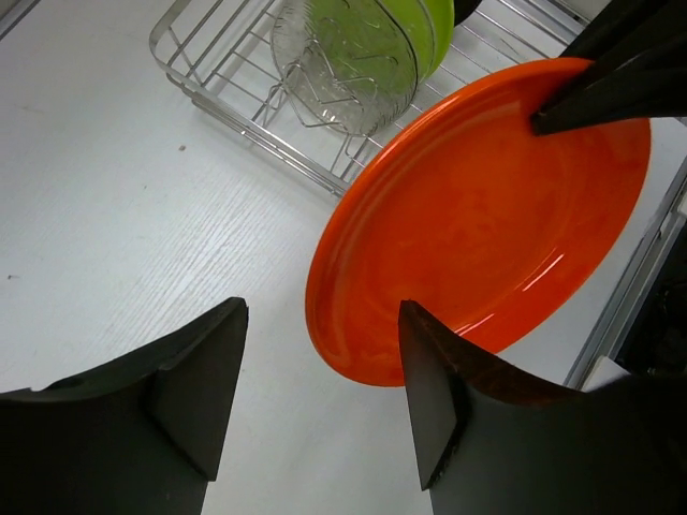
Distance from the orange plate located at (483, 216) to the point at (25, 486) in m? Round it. approx. 0.17 m
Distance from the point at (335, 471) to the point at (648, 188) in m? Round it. approx. 0.48 m
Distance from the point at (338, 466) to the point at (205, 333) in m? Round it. approx. 0.36 m
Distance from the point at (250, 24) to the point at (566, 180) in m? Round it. approx. 0.41 m
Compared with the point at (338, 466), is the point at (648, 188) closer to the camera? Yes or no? no
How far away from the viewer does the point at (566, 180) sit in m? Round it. approx. 0.18 m
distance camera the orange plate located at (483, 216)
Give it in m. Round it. approx. 0.18 m
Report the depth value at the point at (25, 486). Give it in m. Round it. approx. 0.05 m
